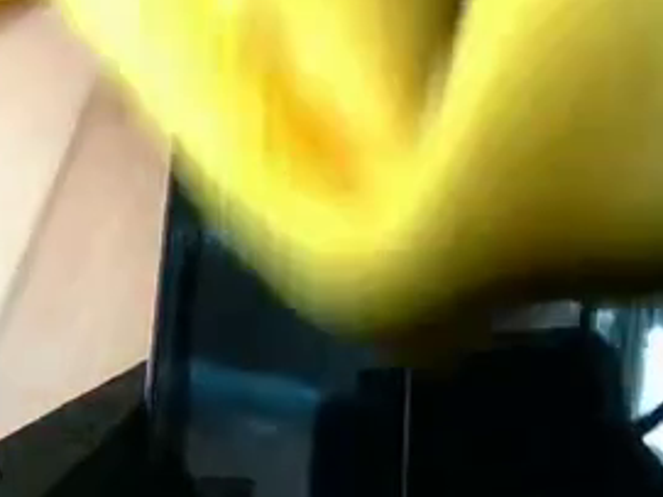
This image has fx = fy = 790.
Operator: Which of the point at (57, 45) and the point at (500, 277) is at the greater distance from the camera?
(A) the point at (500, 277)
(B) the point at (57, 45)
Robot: B
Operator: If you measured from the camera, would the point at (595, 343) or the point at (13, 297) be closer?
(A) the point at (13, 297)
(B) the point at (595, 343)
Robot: B
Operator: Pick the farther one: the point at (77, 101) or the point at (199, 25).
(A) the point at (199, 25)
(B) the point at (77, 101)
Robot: B
